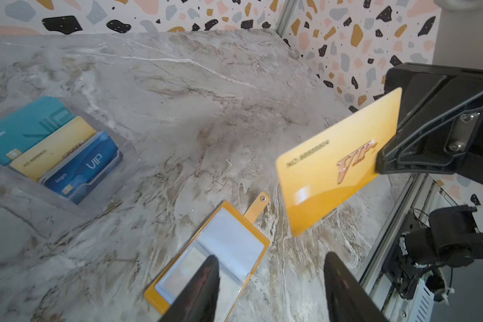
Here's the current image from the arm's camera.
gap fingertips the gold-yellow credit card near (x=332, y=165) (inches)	2.3
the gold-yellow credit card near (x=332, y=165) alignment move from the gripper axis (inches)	right by 1.3 and up by 1.3
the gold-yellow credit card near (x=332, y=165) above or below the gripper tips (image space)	above
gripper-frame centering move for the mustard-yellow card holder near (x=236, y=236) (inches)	left by 2.1 and down by 6.8
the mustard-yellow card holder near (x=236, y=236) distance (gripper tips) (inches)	9.9
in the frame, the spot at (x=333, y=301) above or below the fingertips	below
